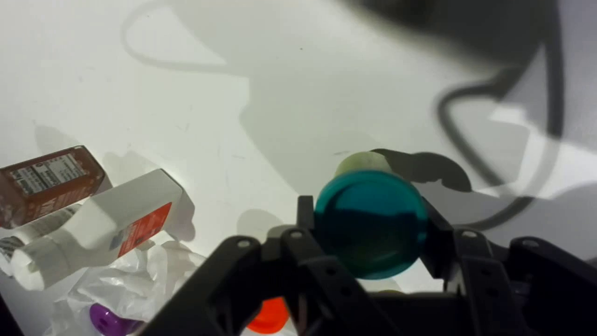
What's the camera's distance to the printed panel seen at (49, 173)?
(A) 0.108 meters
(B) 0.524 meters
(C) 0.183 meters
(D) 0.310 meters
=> D
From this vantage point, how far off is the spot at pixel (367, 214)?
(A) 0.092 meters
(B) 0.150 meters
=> B
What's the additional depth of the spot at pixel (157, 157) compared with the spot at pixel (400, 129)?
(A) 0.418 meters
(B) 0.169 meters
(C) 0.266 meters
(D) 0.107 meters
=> D
